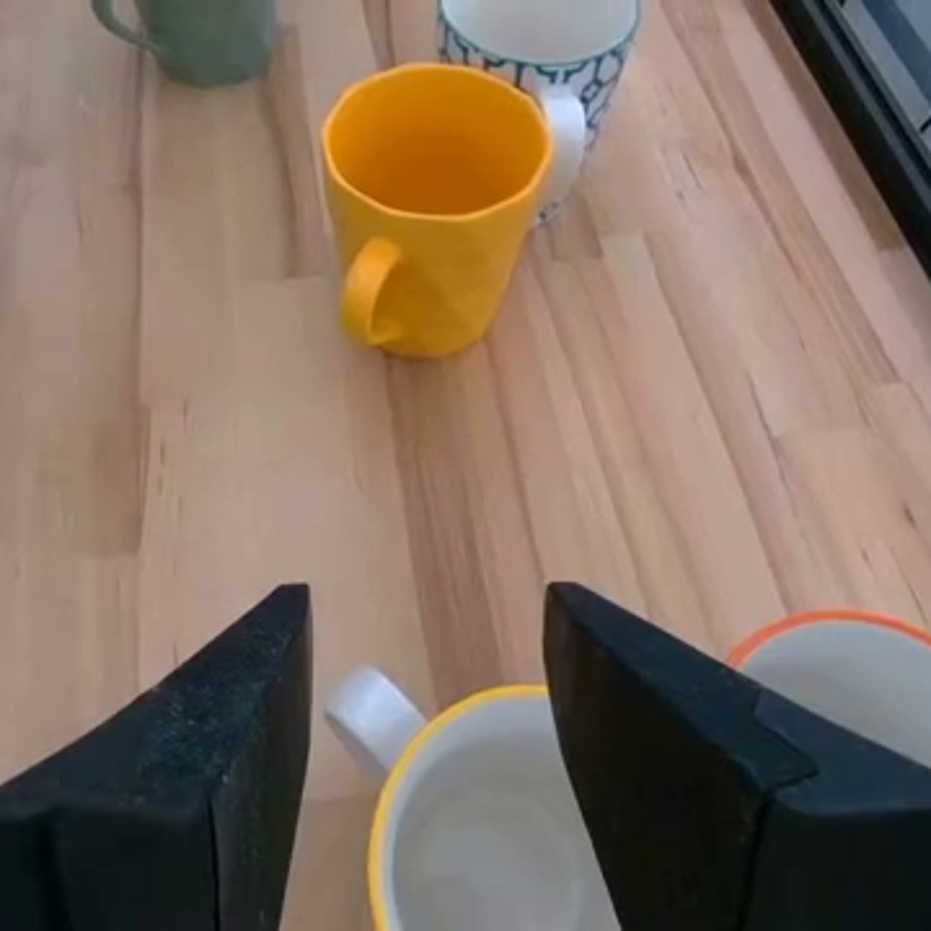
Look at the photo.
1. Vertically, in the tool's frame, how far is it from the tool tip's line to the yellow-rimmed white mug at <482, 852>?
0.155 meters down
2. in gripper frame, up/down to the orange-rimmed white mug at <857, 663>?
0.074 meters down
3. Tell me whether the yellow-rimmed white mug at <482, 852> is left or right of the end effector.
right
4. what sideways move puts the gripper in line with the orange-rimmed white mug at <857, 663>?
0.123 meters right
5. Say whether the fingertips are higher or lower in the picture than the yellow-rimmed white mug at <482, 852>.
higher
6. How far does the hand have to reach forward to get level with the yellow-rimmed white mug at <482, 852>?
~0.113 meters
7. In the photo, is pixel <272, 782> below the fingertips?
yes
